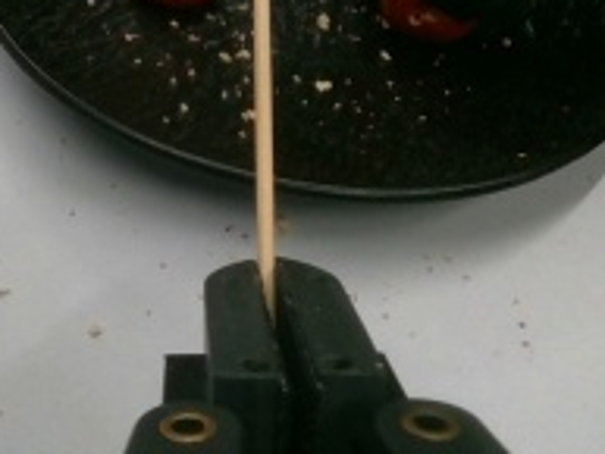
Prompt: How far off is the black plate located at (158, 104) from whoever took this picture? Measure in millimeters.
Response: 174 mm

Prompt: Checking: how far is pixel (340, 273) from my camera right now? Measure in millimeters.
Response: 173 mm

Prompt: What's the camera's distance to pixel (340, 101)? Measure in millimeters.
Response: 198 mm

